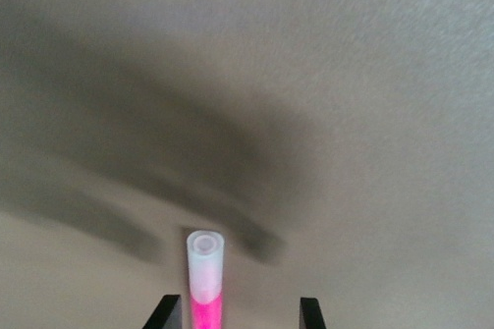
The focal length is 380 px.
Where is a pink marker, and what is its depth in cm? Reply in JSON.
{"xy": [204, 244], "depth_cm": 16.4}
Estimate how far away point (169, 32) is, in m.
0.107
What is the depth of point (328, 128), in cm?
12.8
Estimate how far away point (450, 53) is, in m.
0.110
